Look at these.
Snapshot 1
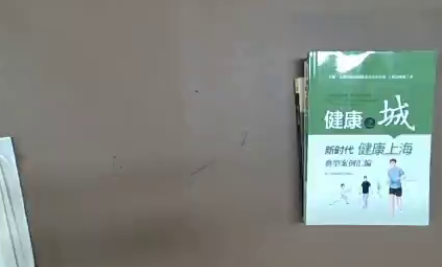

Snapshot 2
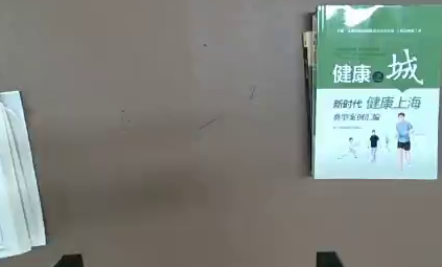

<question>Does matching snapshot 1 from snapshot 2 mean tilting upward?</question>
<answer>yes</answer>
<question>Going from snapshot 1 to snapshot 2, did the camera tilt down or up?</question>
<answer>down</answer>
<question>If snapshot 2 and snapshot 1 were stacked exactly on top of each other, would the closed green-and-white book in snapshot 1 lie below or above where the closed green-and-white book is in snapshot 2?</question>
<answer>below</answer>
